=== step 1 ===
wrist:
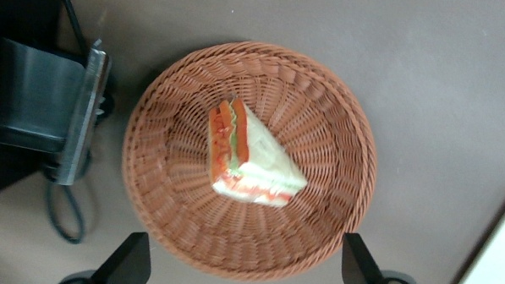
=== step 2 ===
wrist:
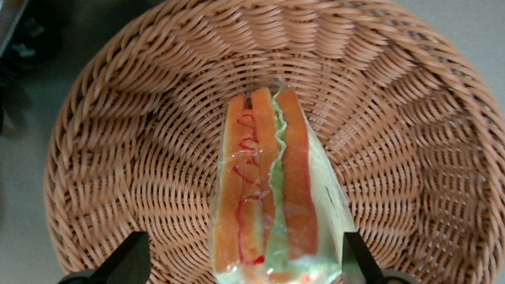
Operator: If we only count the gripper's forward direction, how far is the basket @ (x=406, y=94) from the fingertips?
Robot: about 0.059 meters
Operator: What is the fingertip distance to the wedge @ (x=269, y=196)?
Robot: about 0.033 meters
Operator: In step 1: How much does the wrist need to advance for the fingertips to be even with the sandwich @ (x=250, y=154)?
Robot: about 0.142 meters
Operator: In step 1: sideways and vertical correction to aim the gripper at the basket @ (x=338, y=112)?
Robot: right: 0.088 meters, up: 0.039 meters
